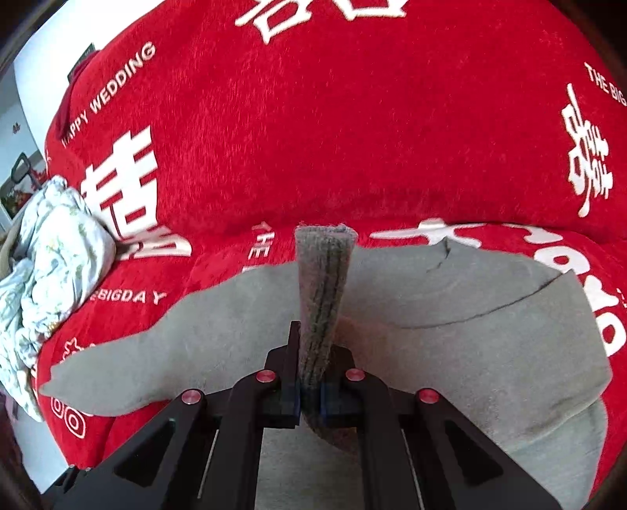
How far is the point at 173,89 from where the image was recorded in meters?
0.27

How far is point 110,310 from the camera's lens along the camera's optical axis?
1.103ft

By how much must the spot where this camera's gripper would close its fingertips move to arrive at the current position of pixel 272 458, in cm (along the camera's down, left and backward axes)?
(10.7, 2.8, -1.0)

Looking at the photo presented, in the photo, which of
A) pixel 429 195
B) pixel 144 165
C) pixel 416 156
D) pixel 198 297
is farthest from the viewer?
pixel 144 165

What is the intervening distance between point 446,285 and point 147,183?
49.8 cm

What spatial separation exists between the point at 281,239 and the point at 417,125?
25.3cm

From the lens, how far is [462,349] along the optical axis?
16.7 cm

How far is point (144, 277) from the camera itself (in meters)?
0.40

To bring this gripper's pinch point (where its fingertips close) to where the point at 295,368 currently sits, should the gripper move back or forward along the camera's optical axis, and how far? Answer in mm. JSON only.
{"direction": "back", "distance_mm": 45}

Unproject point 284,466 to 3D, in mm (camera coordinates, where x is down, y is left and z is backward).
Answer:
(147, 17, -133)

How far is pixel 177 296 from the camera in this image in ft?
1.19

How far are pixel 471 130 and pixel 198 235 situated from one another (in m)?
0.45

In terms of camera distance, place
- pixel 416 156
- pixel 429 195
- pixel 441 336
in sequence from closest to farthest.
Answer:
pixel 441 336
pixel 416 156
pixel 429 195

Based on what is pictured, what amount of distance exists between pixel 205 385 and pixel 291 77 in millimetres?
344

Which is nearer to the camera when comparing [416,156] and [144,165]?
[416,156]

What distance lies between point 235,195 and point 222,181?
2.8 centimetres

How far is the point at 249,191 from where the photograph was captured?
30.0 cm

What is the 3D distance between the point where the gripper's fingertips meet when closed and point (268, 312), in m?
0.13

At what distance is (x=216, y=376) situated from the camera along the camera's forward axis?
0.660ft

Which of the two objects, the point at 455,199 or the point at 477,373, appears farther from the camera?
the point at 455,199

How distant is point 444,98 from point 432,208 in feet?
0.47

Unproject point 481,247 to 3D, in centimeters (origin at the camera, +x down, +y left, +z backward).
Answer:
(-2.7, -22.8, -25.7)

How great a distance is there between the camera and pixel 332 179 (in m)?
0.27

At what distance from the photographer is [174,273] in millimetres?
405

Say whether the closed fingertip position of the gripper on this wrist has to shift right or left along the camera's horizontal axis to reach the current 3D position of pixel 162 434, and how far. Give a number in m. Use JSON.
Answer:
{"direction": "left", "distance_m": 0.045}

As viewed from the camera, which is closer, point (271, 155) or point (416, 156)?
point (416, 156)

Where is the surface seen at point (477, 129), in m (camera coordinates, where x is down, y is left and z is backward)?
(-0.158, -0.194, -0.190)
